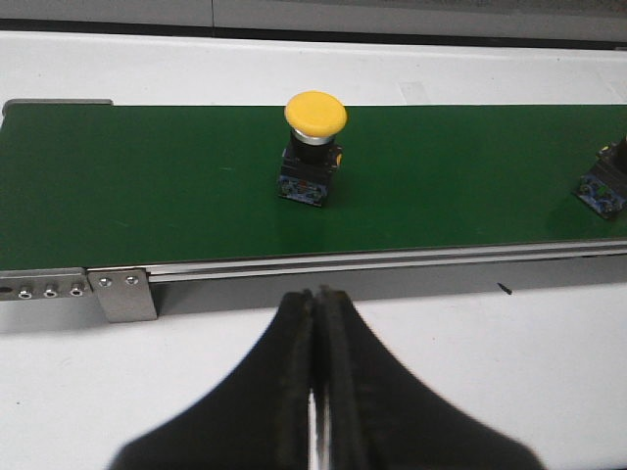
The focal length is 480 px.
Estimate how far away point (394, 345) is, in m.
0.361
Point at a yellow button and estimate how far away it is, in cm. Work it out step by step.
Location: (314, 113)
Edges: (285, 114), (346, 114)
Apparent size = 346 − 285 = 61 px
Actual size ≈ 3.6 cm
Distance from the camera = focal length × actual size ÷ apparent size = 480 × 3.6 ÷ 61 = 28.3 cm
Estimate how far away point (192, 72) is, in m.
0.523
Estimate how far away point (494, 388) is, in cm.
34.9
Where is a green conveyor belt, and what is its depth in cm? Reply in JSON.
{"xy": [108, 185], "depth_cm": 33.2}
